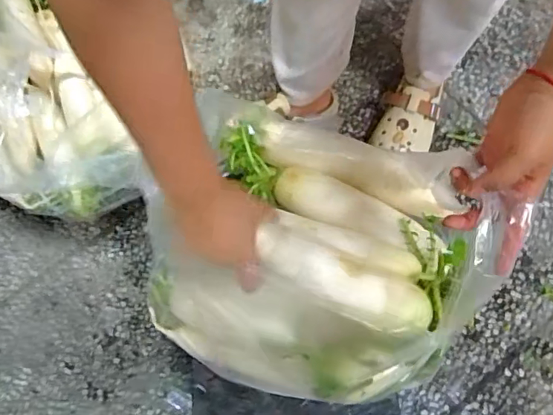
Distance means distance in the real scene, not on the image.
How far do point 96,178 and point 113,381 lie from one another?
333mm

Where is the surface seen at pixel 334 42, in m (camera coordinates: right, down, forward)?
(0.087, -0.250, 0.756)

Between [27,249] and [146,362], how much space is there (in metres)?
0.291

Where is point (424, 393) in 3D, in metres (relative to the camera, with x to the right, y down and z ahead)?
(0.236, 0.297, 0.800)

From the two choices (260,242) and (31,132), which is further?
(31,132)

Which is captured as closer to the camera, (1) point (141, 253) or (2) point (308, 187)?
(2) point (308, 187)

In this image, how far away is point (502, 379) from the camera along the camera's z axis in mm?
806

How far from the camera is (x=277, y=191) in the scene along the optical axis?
689 mm

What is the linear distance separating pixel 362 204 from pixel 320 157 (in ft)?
0.326

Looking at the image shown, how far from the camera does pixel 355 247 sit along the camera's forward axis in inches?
22.84

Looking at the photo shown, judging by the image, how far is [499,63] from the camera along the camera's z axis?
100.6 cm

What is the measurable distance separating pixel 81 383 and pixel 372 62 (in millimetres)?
788

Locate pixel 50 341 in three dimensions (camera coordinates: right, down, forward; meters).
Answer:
(-0.377, 0.225, 0.830)

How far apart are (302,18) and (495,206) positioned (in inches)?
15.91

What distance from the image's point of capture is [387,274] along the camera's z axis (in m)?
0.573

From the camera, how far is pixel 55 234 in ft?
2.918

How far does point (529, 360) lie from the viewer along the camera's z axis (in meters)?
0.816

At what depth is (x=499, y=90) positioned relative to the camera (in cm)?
98.9

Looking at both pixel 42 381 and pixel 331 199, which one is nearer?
pixel 331 199

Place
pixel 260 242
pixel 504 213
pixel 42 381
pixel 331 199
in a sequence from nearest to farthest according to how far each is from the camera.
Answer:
pixel 504 213 → pixel 260 242 → pixel 331 199 → pixel 42 381

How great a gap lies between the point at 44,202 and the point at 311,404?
509mm

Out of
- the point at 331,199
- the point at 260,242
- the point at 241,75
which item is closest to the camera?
the point at 260,242

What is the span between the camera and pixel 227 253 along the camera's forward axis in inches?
18.53
